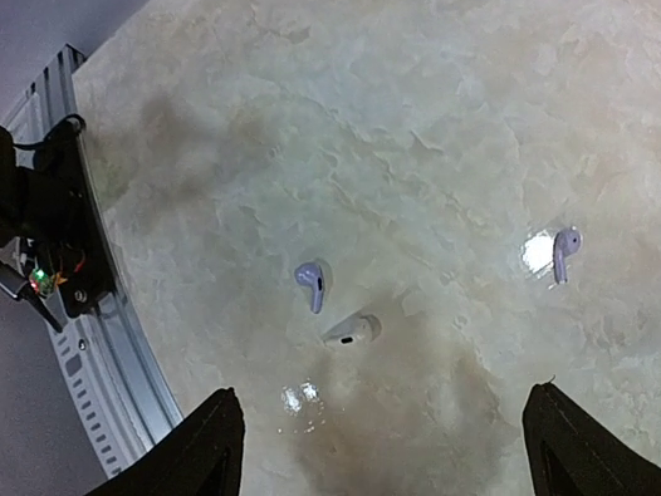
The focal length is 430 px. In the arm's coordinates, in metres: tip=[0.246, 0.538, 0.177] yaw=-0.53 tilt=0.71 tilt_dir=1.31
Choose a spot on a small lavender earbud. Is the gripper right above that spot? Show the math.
Small lavender earbud: pixel (568, 239)
Spot straight below the gripper: (445, 342)
Offset right in the picture ≈ 0.079 m
Offset up in the picture ≈ 0.058 m
Picture right, in the arm's axes = (cos(yaw), sin(yaw)) = (cos(-0.53), sin(-0.53)) = (0.863, -0.506)
Picture up, in the arm's axes = (-sin(yaw), cos(yaw)) = (0.506, 0.863)
Move = offset right · picture right + offset up · picture up = 0.079 · (0.863, -0.506) + 0.058 · (0.506, 0.863) = (0.098, 0.010) m
Goal = tip + move = (0.246, 0.538) + (0.098, 0.010) = (0.344, 0.548) m
Distance to move = √(0.098² + 0.010²) = 0.099 m
Lined up (within 0.02 m)? 0.099 ≥ 0.02, so no
